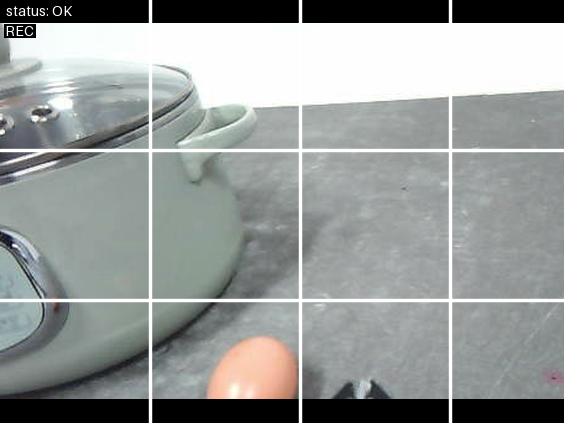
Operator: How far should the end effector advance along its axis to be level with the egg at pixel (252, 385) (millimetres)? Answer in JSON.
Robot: {"result_mm": 124}
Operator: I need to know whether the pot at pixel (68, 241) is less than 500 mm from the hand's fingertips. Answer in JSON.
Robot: {"result": true}
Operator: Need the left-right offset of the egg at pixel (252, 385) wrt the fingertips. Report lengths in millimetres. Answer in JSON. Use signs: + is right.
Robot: {"right_mm": -53}
